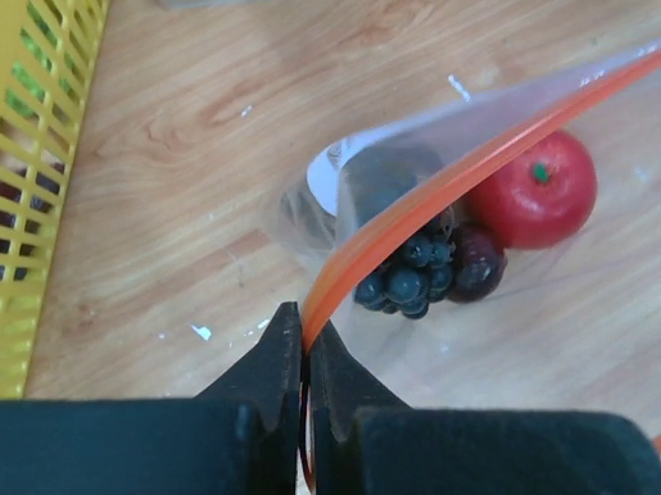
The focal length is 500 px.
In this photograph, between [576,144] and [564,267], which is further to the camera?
[564,267]

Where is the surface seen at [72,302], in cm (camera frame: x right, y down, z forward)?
(-17.9, 3.8, 33.7)

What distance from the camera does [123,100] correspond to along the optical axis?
1.170 feet

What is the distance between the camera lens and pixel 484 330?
1.151 feet

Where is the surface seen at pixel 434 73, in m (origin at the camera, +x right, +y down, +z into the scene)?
(0.076, -0.127, 0.372)

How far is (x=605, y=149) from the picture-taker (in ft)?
1.220

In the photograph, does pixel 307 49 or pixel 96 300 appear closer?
pixel 96 300

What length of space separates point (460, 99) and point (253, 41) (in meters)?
0.157

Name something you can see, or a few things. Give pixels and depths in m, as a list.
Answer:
- red zipper (429, 196): 0.123 m
- grapes (416, 273): 0.261 m

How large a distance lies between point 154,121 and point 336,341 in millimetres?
295

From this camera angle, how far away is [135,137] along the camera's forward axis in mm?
354

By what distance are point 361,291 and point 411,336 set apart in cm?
10.1

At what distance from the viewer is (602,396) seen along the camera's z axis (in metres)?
0.350

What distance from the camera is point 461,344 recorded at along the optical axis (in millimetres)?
349

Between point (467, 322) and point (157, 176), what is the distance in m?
0.241

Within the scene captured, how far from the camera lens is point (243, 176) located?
1.164ft

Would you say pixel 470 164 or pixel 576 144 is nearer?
pixel 470 164

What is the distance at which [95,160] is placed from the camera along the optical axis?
35.0 centimetres
